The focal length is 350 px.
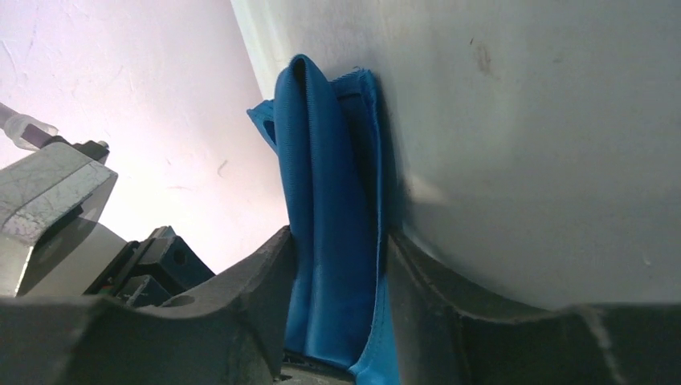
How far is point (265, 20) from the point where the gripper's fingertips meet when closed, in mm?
228

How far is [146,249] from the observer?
16.3cm

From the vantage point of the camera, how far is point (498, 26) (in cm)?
6.3

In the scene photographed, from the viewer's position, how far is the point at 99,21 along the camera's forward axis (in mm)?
525

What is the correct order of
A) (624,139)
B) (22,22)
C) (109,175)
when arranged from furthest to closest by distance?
(22,22), (109,175), (624,139)

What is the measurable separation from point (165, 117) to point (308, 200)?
1.919 feet

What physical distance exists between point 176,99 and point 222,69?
0.10 m

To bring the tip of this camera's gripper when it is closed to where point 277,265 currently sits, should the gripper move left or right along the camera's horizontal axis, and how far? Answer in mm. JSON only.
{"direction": "left", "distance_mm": 19}

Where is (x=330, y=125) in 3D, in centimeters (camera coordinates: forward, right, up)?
(12.9, -0.5, 2.5)

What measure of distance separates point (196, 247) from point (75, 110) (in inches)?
13.13

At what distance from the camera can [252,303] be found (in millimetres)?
79

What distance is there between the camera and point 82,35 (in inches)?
20.67

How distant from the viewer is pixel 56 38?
0.52 metres

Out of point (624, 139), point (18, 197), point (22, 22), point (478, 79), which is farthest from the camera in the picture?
point (22, 22)

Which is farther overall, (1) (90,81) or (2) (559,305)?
(1) (90,81)

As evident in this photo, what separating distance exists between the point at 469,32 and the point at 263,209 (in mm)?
722

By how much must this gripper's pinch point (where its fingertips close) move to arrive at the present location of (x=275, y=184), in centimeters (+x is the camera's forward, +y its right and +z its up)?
(59.6, -14.4, 3.6)

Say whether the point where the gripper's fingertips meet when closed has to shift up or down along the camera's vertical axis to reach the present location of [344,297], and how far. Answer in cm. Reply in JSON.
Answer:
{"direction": "down", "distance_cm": 2.9}

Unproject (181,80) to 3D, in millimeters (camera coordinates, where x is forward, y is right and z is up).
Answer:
(598, -281, 195)

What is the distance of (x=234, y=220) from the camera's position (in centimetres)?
74.7

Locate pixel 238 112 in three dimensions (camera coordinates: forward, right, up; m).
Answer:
(0.654, -0.199, 0.152)

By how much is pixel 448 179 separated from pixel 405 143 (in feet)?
0.08

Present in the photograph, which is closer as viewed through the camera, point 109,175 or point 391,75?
point 391,75

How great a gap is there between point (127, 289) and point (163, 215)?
607 mm

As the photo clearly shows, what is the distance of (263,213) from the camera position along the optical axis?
0.77 meters

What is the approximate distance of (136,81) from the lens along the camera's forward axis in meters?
0.57
